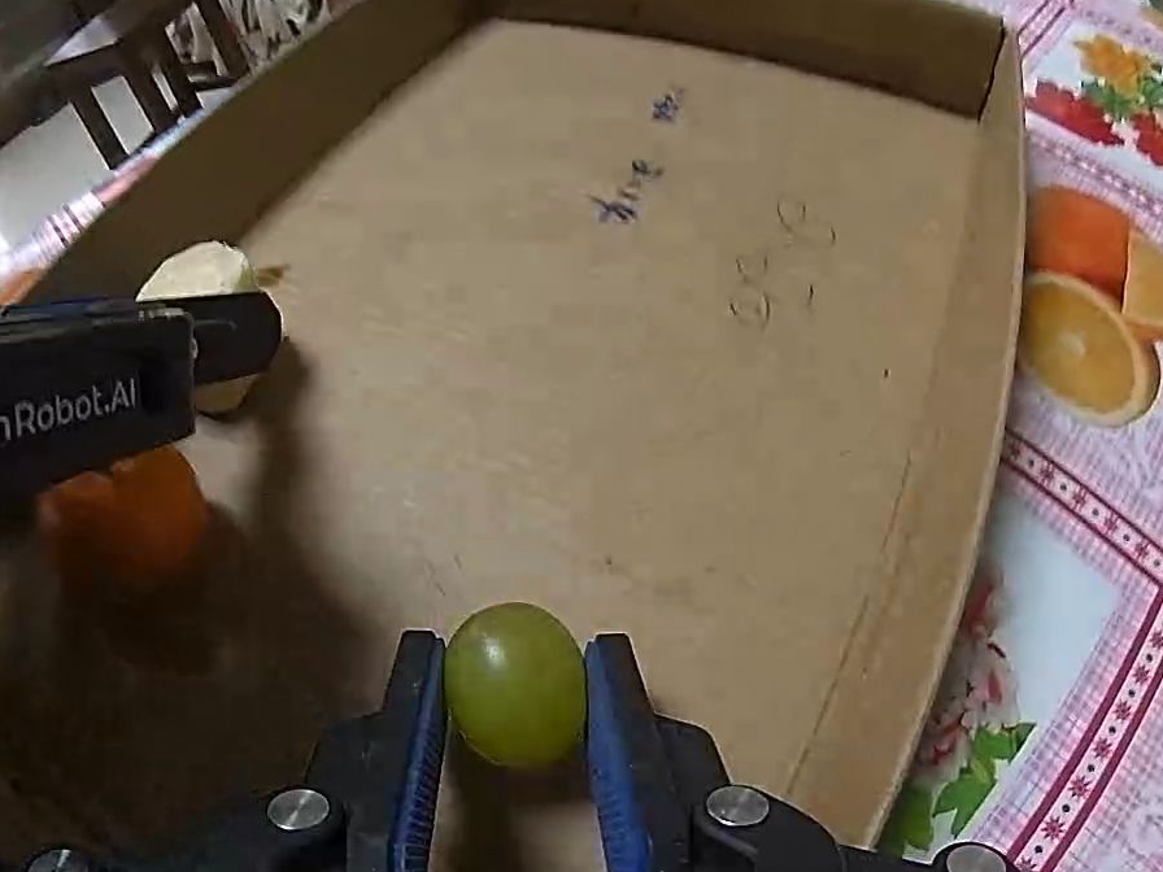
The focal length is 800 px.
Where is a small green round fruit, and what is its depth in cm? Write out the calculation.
Pixel: (512, 661)
Endpoints: (514, 602), (514, 767)
Size in pixels = 767 − 602 = 165 px
True size ≈ 2.5 cm
Depth = focal length × true size ÷ size in pixels = 800 × 2.5 ÷ 165 = 12.1 cm
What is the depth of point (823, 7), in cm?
21.3
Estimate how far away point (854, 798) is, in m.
0.092
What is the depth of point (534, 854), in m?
0.119
